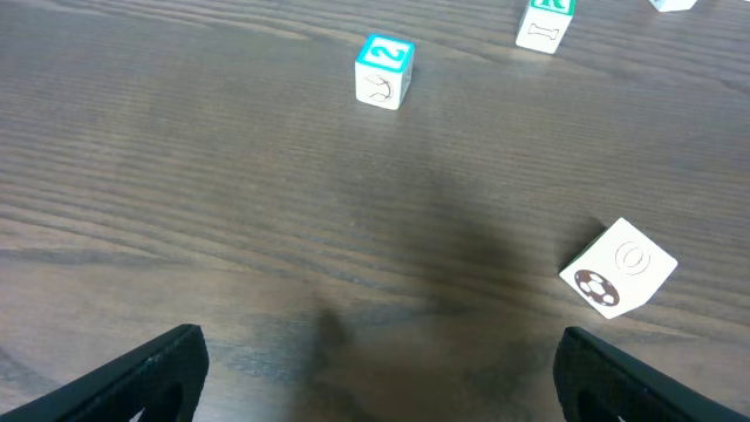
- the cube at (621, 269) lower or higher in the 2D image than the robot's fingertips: higher
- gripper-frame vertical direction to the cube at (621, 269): down
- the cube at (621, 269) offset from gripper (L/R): 0.107 m right
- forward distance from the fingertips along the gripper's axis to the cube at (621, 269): 0.067 m
